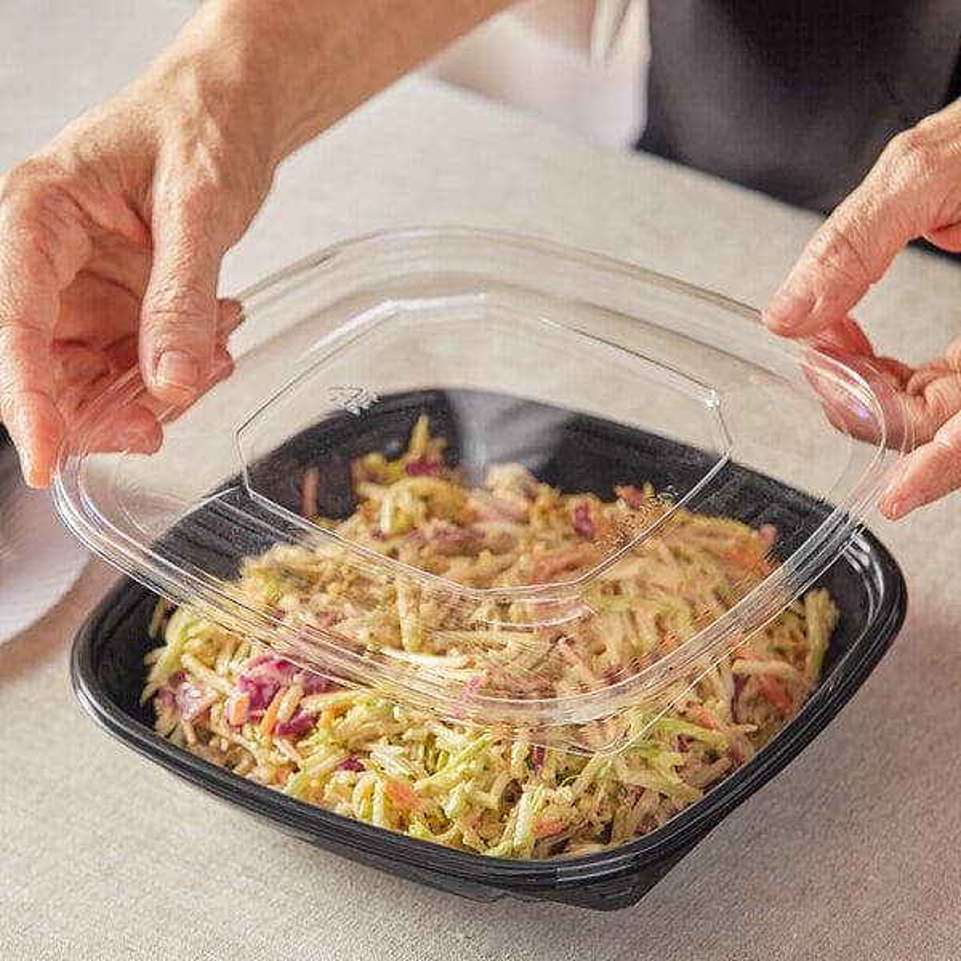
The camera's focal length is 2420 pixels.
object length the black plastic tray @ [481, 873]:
24 centimeters
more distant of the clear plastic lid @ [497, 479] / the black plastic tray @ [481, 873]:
The clear plastic lid
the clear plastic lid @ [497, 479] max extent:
27 centimeters
